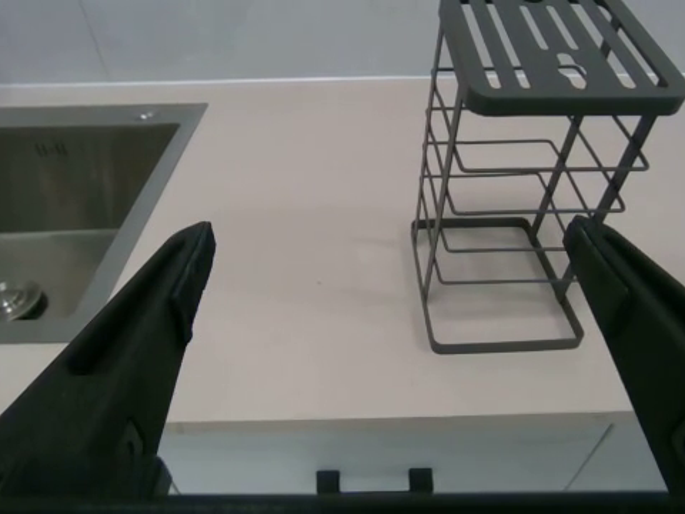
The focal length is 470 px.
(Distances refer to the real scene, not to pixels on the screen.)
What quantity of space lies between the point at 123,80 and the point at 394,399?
65.8 centimetres

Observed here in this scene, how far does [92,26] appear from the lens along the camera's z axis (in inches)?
26.69

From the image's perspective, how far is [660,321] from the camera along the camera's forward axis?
0.289 ft

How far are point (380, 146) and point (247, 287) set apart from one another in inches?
10.52

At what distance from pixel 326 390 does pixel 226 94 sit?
51.5 cm

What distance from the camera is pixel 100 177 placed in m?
0.653

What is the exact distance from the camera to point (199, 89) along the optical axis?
2.308 feet

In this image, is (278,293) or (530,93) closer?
(530,93)

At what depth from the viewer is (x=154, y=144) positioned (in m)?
0.627

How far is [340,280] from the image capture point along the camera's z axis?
0.403m

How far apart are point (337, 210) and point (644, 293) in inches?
15.37

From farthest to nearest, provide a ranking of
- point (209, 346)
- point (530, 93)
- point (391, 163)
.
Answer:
point (391, 163)
point (209, 346)
point (530, 93)

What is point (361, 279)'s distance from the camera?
0.404 meters

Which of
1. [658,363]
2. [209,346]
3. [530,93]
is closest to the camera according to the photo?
[658,363]

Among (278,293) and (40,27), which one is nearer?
(278,293)

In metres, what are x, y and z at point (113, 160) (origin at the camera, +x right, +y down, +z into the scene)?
(-0.308, -0.129, 0.641)

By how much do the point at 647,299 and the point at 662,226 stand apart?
17.29 inches

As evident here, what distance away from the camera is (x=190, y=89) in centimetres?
70.8

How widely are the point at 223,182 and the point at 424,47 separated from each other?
40.0 centimetres

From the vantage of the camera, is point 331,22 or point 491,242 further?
point 331,22

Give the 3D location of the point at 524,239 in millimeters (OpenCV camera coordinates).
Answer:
(171, -17, 435)

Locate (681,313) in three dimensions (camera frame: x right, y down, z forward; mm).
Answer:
(67, 11, 89)

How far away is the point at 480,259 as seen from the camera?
1.360ft
